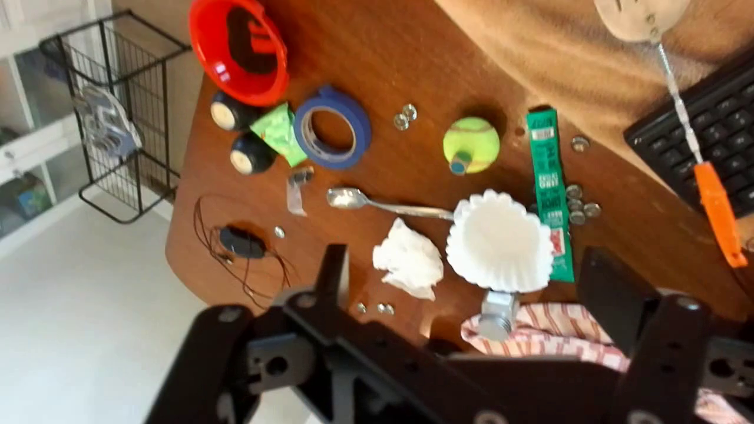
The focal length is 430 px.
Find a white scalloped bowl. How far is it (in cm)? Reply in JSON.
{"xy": [498, 251], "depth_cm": 61.7}
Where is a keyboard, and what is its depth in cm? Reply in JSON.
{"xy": [718, 99], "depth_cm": 36.0}
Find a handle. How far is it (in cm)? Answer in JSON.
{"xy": [417, 211], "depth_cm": 63.6}
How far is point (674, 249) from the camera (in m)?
0.511
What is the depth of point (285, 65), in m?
0.541
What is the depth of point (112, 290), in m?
2.140
